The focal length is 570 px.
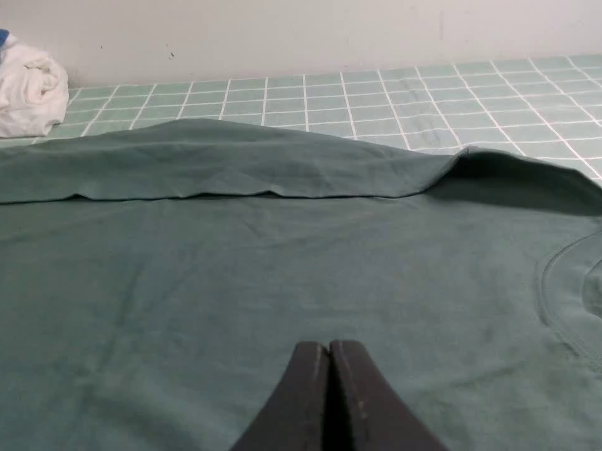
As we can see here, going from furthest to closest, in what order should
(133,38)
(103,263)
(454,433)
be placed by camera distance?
(133,38), (103,263), (454,433)

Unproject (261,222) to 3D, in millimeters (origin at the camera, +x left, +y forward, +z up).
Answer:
(31, 450, 2)

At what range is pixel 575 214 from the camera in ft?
1.427

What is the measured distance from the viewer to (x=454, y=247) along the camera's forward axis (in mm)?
408

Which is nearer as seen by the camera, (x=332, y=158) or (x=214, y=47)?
(x=332, y=158)

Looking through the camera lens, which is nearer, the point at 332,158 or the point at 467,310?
the point at 467,310

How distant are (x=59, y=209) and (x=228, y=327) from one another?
0.726 feet

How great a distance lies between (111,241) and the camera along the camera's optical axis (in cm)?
44.1

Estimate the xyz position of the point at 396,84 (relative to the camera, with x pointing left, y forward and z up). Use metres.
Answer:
(-0.121, 0.723, 0.178)

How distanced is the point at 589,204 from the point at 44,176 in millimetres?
467

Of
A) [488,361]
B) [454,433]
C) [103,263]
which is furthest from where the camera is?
[103,263]

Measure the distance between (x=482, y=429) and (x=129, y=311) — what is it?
22.5 cm

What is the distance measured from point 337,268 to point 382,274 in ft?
0.104

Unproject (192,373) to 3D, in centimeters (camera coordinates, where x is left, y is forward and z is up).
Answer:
(6.1, 32.1, -8.3)

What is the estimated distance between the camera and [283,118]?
0.648 metres

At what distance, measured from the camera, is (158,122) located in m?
0.661

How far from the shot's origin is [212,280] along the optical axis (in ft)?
1.286

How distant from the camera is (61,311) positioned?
1.230 feet

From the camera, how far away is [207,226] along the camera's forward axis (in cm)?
45.1

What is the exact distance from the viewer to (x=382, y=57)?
0.773 m

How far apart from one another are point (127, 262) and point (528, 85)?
0.524 meters

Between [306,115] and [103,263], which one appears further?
[306,115]

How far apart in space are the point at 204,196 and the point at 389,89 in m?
0.326
